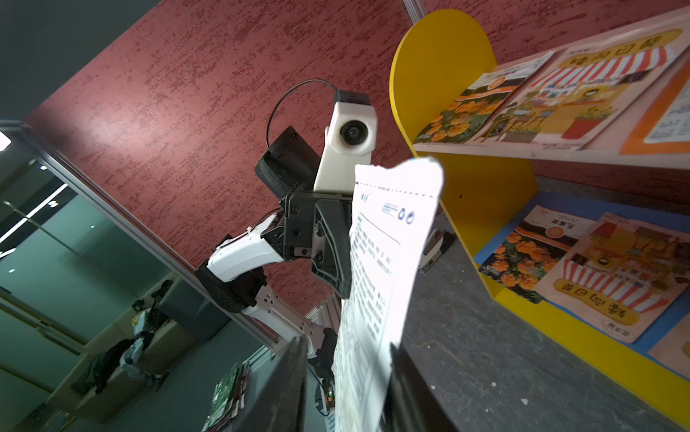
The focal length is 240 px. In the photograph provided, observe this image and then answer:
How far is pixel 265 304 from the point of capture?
19.85 inches

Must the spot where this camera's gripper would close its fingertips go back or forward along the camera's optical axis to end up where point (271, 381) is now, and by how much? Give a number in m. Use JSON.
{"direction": "back", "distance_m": 0.025}

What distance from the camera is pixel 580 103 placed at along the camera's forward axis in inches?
8.60

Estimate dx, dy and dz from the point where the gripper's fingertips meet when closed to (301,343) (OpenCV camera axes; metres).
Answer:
(-0.015, -0.005, -0.006)

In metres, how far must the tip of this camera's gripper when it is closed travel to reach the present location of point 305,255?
0.14

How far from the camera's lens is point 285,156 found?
27.2 centimetres

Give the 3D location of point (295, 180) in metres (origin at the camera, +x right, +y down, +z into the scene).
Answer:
(-0.053, -0.034, 0.285)

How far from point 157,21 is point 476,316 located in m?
1.01

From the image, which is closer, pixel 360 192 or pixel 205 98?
pixel 360 192

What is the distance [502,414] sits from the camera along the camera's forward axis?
0.41 metres

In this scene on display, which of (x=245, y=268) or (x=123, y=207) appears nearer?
(x=245, y=268)

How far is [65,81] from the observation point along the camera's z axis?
1.926ft

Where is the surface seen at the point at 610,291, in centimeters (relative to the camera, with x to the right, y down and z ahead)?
(36.0, 10.0, 32.2)

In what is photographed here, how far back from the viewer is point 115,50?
1.943ft

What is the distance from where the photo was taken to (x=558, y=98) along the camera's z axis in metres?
0.24

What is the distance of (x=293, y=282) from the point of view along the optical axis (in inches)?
34.93

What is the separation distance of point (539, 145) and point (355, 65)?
0.64 m

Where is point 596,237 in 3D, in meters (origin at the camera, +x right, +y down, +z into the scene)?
(0.400, 0.038, 0.377)

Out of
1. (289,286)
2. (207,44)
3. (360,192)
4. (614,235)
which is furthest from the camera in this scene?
(289,286)

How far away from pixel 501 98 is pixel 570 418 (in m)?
0.45

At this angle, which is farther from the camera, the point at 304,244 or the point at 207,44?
the point at 207,44

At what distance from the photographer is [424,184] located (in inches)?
3.11

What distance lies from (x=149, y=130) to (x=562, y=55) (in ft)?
2.84

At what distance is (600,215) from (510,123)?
0.979 feet

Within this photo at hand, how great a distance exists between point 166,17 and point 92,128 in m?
0.33

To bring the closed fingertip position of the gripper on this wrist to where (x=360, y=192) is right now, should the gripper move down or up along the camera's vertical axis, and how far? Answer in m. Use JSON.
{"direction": "up", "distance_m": 0.062}

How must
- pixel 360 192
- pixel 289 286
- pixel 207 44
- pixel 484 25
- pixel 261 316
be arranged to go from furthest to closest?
pixel 289 286 > pixel 207 44 > pixel 484 25 > pixel 261 316 > pixel 360 192
